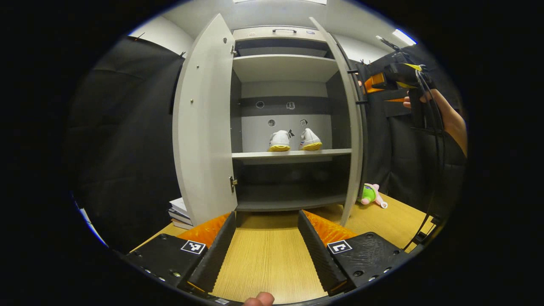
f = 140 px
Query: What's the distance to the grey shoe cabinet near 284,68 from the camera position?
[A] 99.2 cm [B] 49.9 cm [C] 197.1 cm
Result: [B]
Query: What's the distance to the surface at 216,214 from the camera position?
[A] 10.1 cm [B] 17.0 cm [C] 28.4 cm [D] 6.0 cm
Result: [C]
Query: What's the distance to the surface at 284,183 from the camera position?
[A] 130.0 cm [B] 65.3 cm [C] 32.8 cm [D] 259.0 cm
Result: [B]
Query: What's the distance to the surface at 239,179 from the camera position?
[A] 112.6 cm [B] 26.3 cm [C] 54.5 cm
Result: [C]
